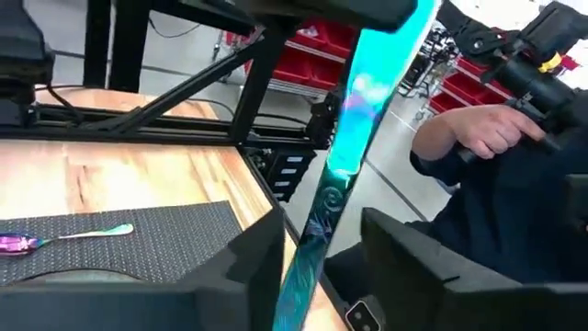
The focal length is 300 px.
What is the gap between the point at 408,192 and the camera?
2451 millimetres

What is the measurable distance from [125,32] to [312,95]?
6.220ft

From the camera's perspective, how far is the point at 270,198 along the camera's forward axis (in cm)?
56.6

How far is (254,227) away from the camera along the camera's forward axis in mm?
87

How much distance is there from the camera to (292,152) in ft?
2.418

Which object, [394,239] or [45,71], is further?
[45,71]

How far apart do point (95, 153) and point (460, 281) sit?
1.808 ft

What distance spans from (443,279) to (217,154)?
581mm

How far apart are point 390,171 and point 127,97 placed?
7.708 feet

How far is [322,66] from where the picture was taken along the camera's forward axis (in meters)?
2.671

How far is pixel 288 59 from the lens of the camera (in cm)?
252.8

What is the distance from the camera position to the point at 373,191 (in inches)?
90.45

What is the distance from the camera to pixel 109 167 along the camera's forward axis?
46.5 centimetres

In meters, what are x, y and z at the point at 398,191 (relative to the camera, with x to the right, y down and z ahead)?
(0.834, 0.187, 2.436)

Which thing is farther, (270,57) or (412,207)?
(412,207)

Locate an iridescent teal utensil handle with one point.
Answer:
(340, 157)

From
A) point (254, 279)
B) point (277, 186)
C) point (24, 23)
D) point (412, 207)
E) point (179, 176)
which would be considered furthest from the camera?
point (412, 207)

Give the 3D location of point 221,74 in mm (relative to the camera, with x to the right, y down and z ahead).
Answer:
(-135, -171, 535)
